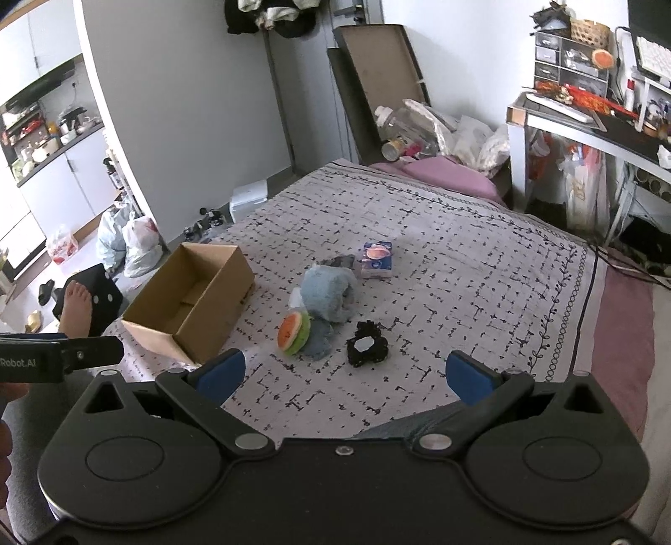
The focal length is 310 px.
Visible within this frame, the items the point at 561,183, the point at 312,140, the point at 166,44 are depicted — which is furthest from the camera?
the point at 312,140

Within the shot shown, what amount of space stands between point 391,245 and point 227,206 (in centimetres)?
127.6

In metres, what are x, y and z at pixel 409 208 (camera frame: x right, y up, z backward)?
(0.136, 0.140, -0.633)

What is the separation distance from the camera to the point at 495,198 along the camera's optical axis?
655 mm

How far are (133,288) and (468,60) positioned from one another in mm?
1723

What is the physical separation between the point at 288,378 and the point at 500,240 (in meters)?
0.428

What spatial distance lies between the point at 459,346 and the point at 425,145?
67.3 centimetres

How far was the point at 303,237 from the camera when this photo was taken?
62.9 centimetres

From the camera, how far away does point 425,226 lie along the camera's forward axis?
58.8cm

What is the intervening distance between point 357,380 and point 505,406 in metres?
0.331

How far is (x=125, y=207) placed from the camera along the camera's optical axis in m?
1.351

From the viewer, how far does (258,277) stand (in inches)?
22.34

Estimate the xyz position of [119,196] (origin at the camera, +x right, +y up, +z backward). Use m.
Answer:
(-1.381, 0.491, -1.513)

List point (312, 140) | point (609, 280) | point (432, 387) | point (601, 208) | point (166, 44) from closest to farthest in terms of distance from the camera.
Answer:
point (432, 387), point (609, 280), point (601, 208), point (166, 44), point (312, 140)

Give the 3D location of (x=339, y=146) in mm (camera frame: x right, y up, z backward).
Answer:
(-28, 655, -1483)

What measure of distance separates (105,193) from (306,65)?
1.841 metres

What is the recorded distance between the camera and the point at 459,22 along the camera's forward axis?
715 millimetres

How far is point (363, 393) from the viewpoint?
1.202ft

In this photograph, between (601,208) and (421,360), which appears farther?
(601,208)

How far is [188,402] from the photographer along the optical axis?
6.7 centimetres

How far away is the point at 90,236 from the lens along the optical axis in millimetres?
1809

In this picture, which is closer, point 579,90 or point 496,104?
point 579,90

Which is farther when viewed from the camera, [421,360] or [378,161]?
[378,161]
